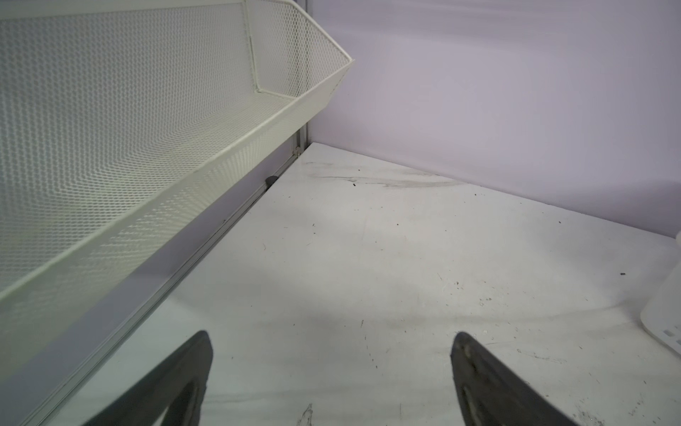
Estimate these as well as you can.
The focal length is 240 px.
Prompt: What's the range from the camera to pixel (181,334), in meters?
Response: Roughly 0.236 meters.

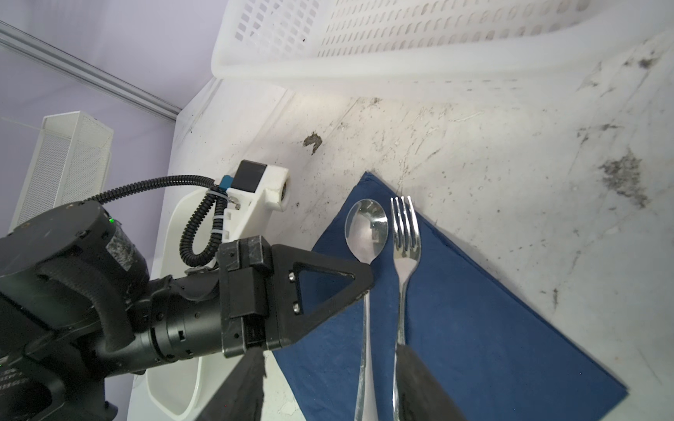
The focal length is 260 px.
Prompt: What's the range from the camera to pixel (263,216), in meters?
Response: Roughly 0.227 meters.

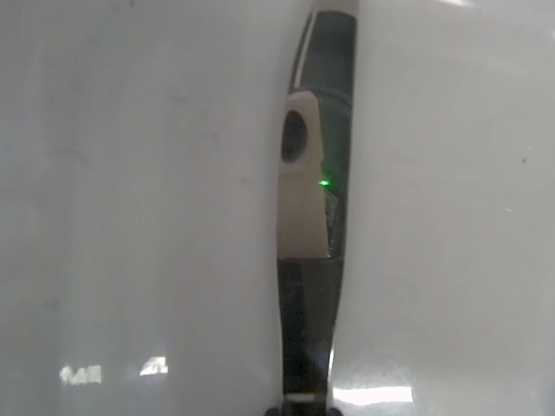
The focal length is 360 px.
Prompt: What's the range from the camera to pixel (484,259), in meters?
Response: Roughly 0.090 meters.

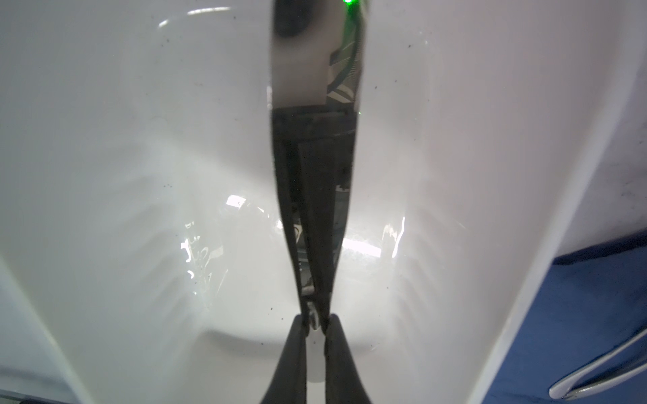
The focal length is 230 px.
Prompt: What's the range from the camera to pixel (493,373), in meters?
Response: Roughly 0.101 meters.

